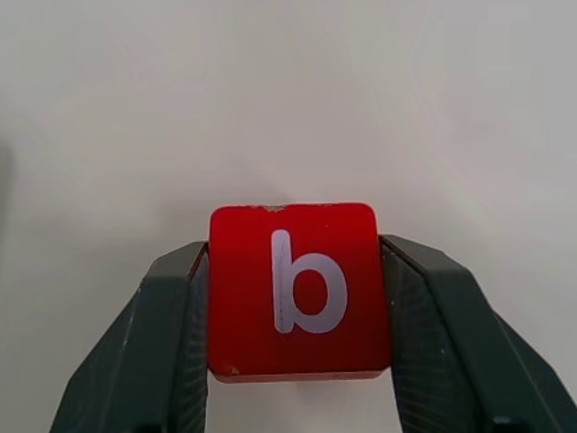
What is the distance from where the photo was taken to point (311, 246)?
0.316 ft

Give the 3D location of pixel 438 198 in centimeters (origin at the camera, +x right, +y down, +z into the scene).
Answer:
(3.7, -0.4, 13.0)

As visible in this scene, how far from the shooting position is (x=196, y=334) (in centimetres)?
7.5

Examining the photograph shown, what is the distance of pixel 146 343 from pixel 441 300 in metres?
0.039

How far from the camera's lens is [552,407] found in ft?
0.203

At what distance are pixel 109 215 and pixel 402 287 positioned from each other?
0.077m

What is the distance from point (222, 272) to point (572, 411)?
0.057 metres

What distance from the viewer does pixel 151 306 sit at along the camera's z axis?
0.070 metres

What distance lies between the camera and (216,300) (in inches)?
3.65

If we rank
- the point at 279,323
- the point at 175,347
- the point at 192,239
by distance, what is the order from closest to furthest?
the point at 175,347 < the point at 279,323 < the point at 192,239

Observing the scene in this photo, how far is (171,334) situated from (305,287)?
0.108 feet

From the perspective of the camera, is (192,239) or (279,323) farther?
(192,239)

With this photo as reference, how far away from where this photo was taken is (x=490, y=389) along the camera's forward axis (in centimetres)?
6.2

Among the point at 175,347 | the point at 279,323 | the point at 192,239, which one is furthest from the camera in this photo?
the point at 192,239

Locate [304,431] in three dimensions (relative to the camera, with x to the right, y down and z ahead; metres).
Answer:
(0.003, 0.040, 0.098)

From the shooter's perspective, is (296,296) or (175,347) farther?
(296,296)

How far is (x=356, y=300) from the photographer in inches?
3.67

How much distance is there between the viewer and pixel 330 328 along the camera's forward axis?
0.092 metres

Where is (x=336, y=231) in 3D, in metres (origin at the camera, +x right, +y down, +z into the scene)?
(0.009, 0.003, 0.097)

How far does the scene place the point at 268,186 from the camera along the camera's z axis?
0.434ft

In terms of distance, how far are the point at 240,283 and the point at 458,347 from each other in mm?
41
